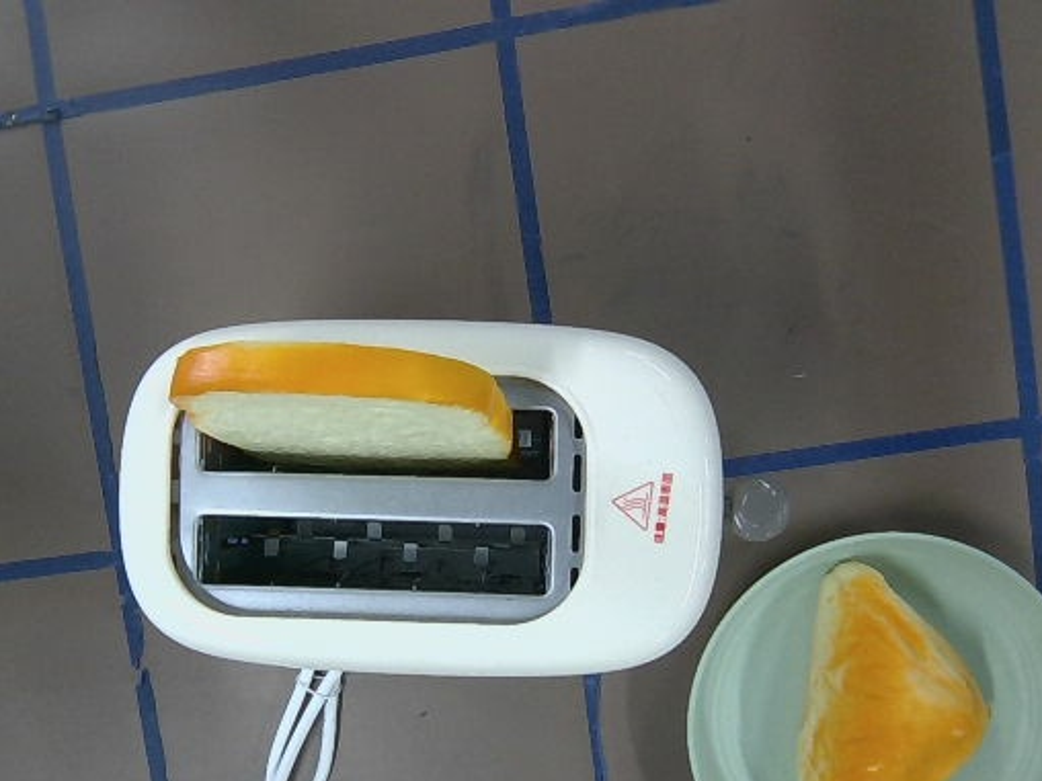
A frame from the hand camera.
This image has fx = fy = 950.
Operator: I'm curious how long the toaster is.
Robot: 21.8 centimeters
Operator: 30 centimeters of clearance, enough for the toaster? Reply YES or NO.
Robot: YES
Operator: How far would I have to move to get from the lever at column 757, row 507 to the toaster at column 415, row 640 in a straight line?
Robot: 13.6 centimeters
